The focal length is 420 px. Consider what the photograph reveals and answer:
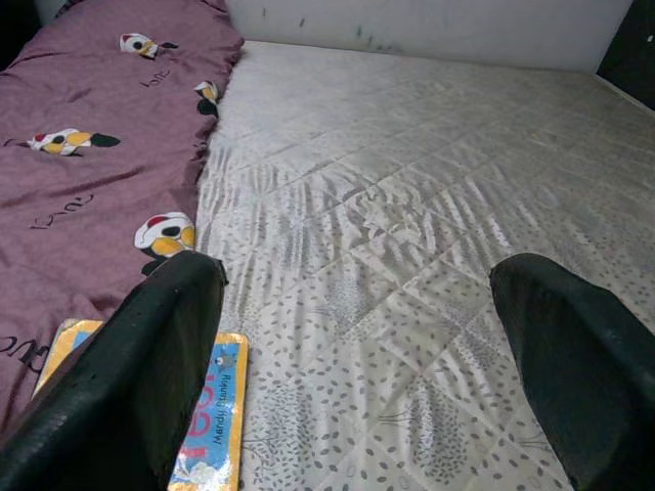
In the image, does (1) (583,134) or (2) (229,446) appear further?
(1) (583,134)

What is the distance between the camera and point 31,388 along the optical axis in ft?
1.238

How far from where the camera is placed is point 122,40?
105.4 centimetres

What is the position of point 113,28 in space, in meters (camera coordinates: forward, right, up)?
(1.069, -0.551, 0.546)

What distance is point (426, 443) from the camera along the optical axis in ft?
1.360

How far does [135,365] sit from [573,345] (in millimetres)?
72

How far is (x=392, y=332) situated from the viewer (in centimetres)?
51.4

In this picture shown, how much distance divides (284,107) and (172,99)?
24.5 centimetres

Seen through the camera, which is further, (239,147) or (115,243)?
(239,147)

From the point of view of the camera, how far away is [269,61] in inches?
46.96

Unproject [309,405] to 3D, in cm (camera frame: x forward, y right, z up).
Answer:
(43.3, -1.9, -17.0)

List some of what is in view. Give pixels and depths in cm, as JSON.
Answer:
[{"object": "book", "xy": [206, 431], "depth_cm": 39.1}]

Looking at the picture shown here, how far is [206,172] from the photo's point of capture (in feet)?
2.428

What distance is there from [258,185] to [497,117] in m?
0.701

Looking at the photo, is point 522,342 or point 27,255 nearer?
point 522,342

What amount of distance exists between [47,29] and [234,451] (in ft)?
3.772

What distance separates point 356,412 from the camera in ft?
1.417

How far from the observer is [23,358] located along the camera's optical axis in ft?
1.258
